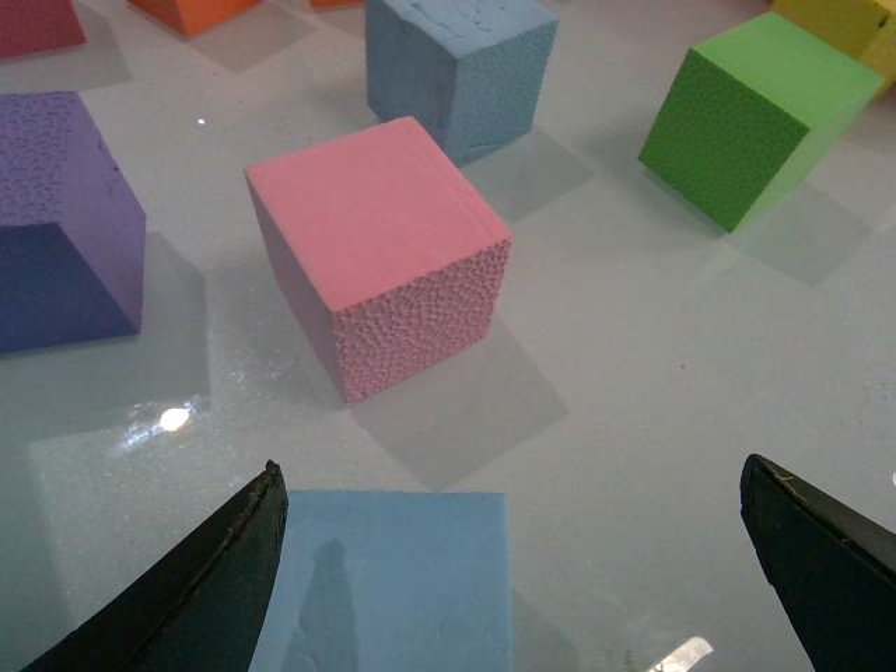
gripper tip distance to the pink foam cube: 7.7 cm.
